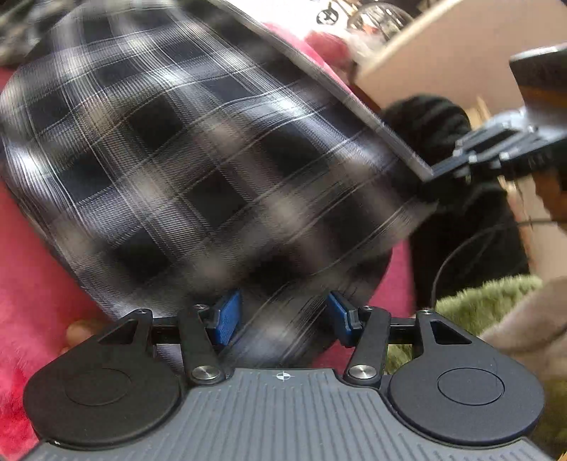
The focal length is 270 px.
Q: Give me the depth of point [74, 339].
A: Roughly 115 mm.
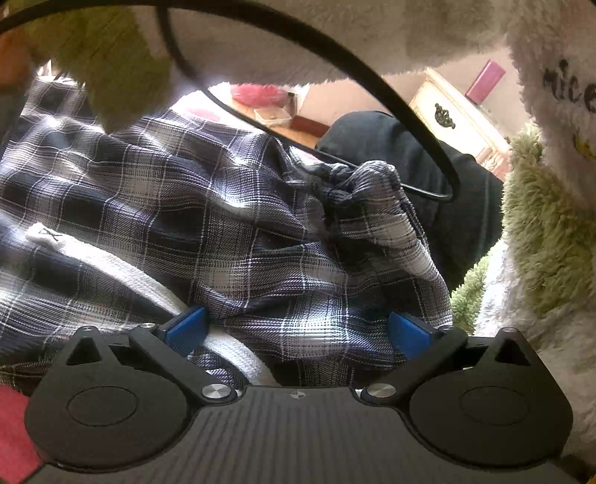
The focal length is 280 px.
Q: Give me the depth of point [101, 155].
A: Roughly 150 mm.
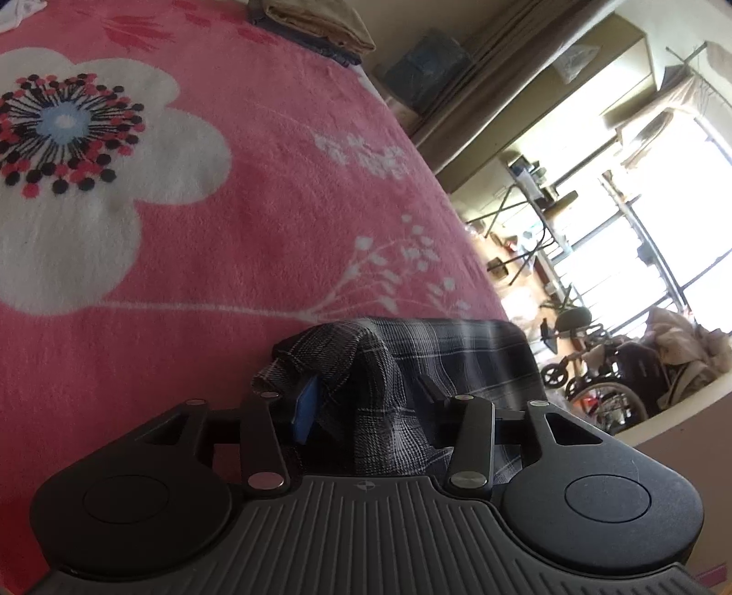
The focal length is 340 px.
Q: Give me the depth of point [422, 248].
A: Roughly 320 mm.
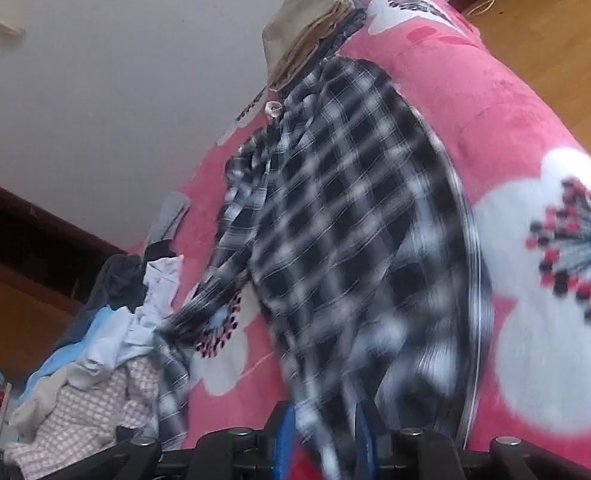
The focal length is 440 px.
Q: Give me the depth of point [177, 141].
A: Roughly 1913 mm.
